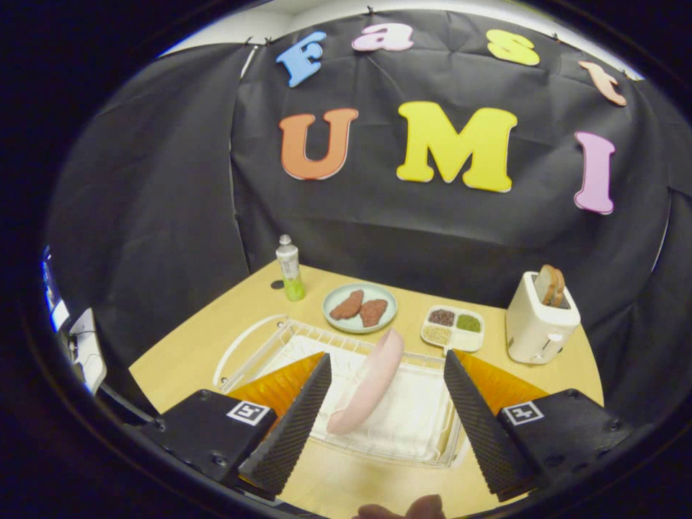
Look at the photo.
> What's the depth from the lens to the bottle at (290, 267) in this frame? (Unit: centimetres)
62.5
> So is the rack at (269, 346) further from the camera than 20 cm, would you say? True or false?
True.
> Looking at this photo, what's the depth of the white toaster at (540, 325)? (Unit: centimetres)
31.7
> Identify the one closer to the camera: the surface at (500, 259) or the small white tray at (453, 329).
small white tray at (453, 329)
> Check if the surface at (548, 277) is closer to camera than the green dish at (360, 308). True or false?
True.
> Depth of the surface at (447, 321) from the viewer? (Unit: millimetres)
554
